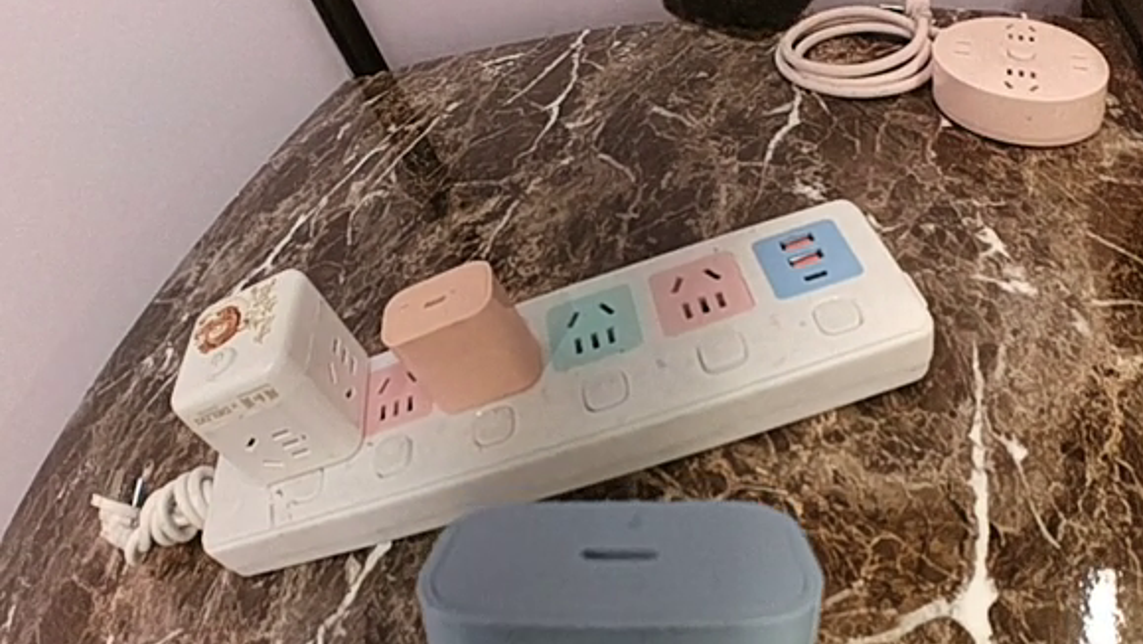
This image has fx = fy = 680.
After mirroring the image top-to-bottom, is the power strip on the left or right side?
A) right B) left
A
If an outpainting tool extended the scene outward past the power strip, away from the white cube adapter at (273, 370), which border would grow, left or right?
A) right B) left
A
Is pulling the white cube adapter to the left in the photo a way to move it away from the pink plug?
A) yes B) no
A
